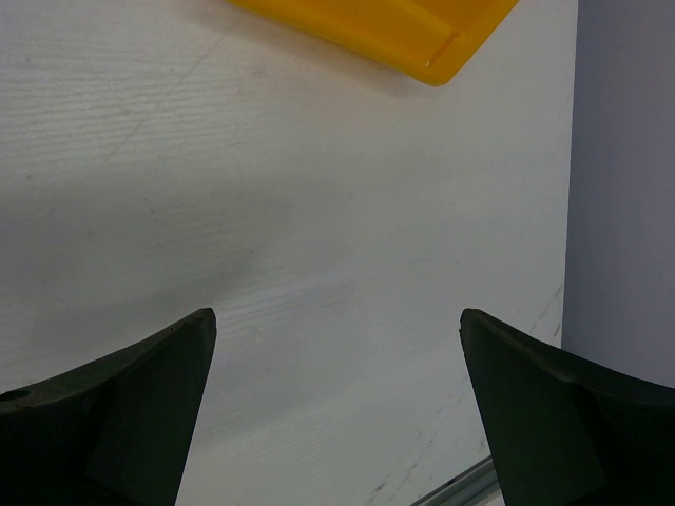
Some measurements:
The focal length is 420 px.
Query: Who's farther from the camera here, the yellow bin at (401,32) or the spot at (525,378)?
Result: the yellow bin at (401,32)
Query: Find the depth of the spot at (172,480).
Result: about 11.0 centimetres
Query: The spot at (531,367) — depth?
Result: about 9.5 centimetres
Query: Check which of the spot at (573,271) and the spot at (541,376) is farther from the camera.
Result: the spot at (573,271)
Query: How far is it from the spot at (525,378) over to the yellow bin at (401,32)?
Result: about 16.3 centimetres
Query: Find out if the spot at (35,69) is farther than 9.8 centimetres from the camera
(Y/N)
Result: Y
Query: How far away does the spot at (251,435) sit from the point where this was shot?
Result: about 21.9 centimetres
